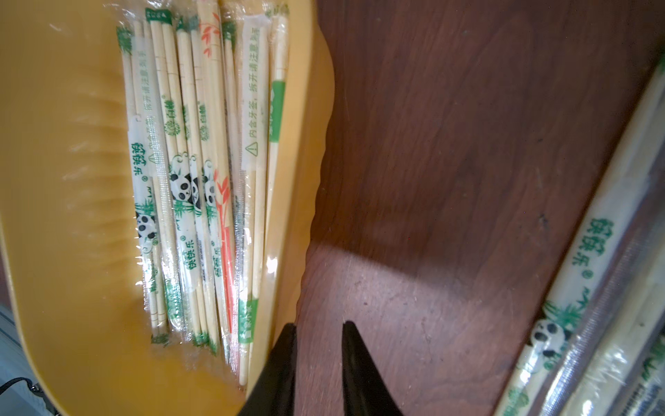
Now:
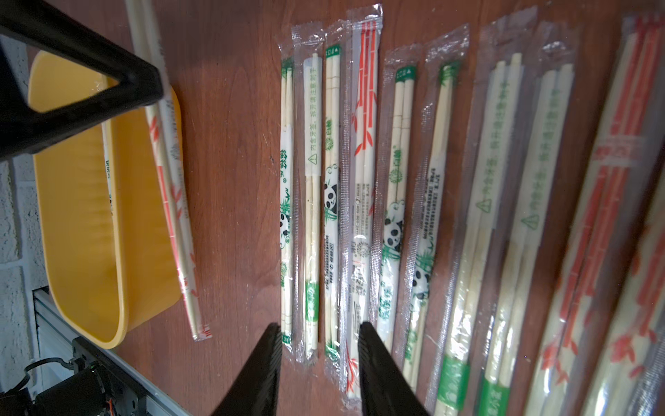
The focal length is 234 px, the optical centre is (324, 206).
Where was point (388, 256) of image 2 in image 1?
moved
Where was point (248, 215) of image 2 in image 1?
[452, 296]
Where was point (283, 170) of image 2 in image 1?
[582, 255]
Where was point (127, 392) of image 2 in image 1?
out of view
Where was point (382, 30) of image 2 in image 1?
out of view
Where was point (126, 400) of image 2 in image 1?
out of view
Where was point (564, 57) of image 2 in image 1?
out of view
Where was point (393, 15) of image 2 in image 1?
out of view
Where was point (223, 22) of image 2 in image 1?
out of view
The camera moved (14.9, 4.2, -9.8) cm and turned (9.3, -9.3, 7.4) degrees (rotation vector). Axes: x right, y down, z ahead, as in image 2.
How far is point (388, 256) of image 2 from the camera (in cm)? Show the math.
Match in image 1: it moved, so can't triangulate
Depth by eye ≈ 14.1 cm
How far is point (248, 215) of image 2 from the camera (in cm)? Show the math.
Match in image 1: (452, 296)
Lens distortion: small
Corrected for the turn = (452, 296) rotated by (-9.3, 9.3, -7.4) degrees = (537, 333)
Parallax in x = 537 - 248 = 289 px
Pixels from centre = 537 - 324 = 213 px
Depth = (focal length * move right - pixels from centre * move ahead) / parallax = (234 * 14.9 - 213 * (-9.8)) / 289 = (3486.6 - (-2087.4)) / 289 = 5574 / 289 = 19.3 cm
